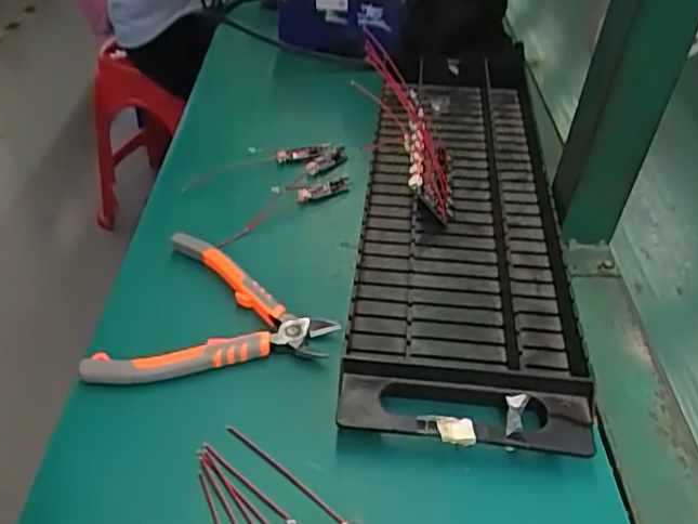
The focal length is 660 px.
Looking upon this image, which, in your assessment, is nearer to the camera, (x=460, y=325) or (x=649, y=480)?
(x=649, y=480)

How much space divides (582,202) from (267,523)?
0.946ft

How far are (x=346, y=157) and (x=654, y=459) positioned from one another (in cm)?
31.7

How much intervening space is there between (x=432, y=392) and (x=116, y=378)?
0.187 meters

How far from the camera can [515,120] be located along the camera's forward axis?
0.603 meters

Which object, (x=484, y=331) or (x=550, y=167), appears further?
(x=550, y=167)

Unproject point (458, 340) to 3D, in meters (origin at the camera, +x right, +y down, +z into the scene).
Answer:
(0.068, 0.049, 0.414)

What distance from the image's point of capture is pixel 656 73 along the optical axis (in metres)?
0.385

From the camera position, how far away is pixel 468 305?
435mm

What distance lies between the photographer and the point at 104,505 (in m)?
0.400

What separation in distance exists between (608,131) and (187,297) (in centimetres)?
30.8

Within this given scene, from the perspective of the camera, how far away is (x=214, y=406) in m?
0.399

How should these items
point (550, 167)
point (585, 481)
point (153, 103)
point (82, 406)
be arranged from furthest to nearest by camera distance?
point (153, 103), point (550, 167), point (82, 406), point (585, 481)

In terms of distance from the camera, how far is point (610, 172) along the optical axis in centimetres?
43.2

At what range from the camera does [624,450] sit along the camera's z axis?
36.5 centimetres

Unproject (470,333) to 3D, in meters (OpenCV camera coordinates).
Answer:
(0.076, 0.045, 0.417)

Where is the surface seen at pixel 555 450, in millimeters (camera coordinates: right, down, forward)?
(107, 98, 348)

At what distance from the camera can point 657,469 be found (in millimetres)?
358

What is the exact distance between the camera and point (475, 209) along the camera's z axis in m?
0.507

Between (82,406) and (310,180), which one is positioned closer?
(82,406)

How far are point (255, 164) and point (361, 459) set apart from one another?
275 millimetres

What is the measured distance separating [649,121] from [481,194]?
0.449ft

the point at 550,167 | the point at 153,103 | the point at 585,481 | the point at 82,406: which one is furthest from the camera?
the point at 153,103
